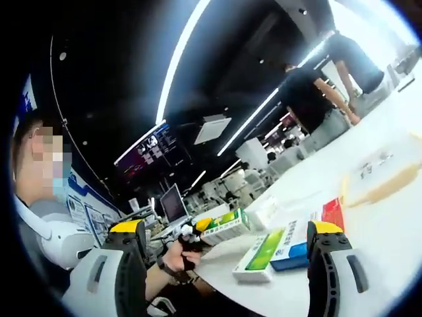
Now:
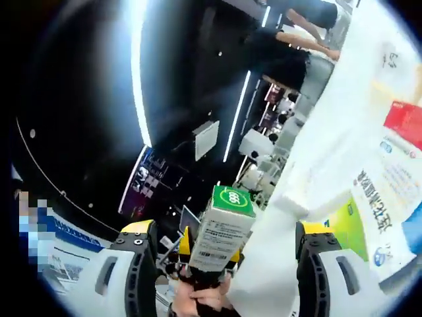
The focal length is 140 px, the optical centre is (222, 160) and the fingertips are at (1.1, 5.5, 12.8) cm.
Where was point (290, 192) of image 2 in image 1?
[260, 212]
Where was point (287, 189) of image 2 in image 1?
[259, 210]
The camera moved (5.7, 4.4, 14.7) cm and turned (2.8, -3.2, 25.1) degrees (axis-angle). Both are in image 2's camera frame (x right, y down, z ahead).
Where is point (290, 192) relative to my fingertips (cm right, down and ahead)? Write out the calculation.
In image 1: (260, 212)
Lens distortion: small
Corrected for the turn = (260, 212) rotated by (-2.8, 3.2, -25.1) degrees = (290, 197)
Shift in y = 197 - 192 = 5 px, too small to triangulate
Depth by eye ~ 24.1 cm
Right of the camera ~ 13.0 cm
Down from the camera ~ 6.1 cm
Offset = (right, down, depth) - fingertips = (13.0, 6.1, 24.1) - (1.1, 5.5, 12.8) = (11.9, 0.6, 11.3) cm
Between the fingers? no
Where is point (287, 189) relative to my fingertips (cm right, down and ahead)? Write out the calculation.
In image 1: (259, 210)
Lens distortion: small
Corrected for the turn = (259, 210) rotated by (-2.8, 3.2, -25.1) degrees = (288, 196)
Shift in y = 196 - 189 = 7 px, too small to triangulate
Depth by eye ~ 24.6 cm
Right of the camera ~ 12.6 cm
Down from the camera ~ 5.6 cm
Offset = (right, down, depth) - fingertips = (12.6, 5.6, 24.6) - (1.1, 5.5, 12.8) = (11.5, 0.1, 11.8) cm
Between the fingers? no
